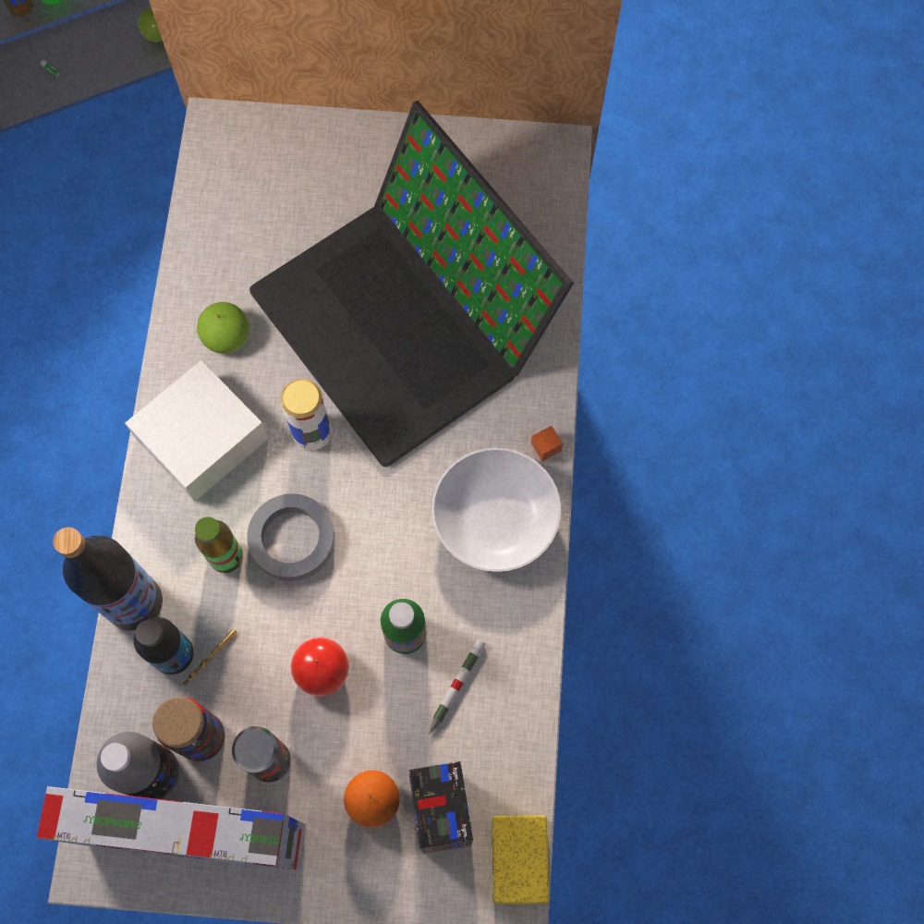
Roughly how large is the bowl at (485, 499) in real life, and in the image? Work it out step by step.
Actual span: about 16.6 cm
Edge pixels: (451, 465), (540, 553)
Span in the image = sqrt((540 - 451)^2 + (553 - 465)^2) = 125 px
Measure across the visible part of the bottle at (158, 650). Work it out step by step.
Actual span: about 5.1 cm
Edge pixels: (148, 661), (178, 630)
Span in the image = sqrt((178 - 148)^2 + (661 - 630)^2) = 43 px
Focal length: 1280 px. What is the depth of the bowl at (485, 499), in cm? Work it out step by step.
Distance = focal length * actual span / span in the image = 1280 * 16.6 / 125 = 170.0 cm
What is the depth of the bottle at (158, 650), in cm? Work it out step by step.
Distance = focal length * actual span / span in the image = 1280 * 5.1 / 43 = 151.8 cm
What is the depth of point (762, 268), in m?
2.788
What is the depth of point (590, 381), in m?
2.702
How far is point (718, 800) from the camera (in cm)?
242.5
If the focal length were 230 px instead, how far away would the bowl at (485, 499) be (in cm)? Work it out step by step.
Distance = focal length * actual span / span in the image = 230 * 16.6 / 125 = 30.5 cm
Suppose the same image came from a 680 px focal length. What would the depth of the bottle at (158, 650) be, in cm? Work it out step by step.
Distance = focal length * actual span / span in the image = 680 * 5.1 / 43 = 80.7 cm
